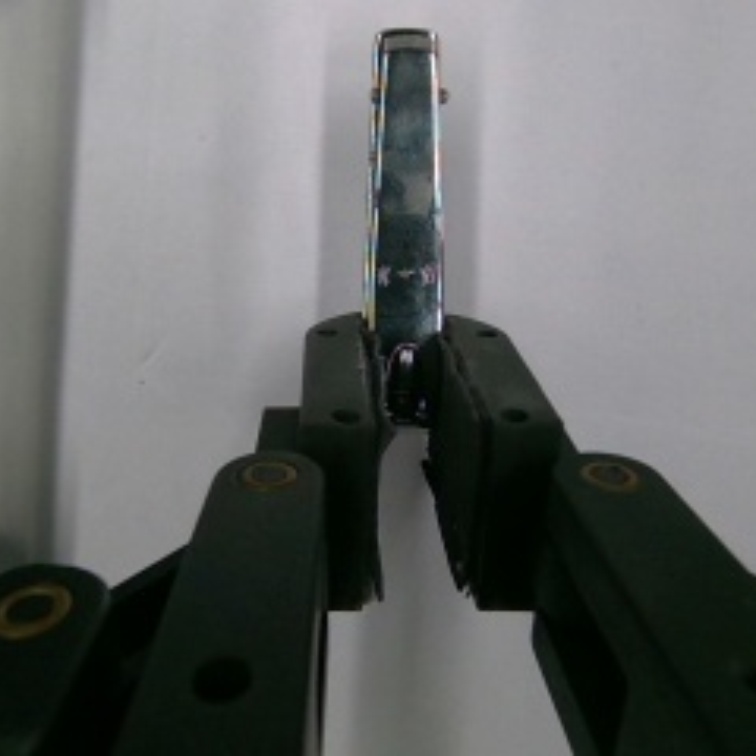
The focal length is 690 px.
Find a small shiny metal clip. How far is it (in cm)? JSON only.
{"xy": [401, 256], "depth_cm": 9.4}
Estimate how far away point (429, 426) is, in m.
0.101
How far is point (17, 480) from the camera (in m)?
0.116
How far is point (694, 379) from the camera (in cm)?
12.3
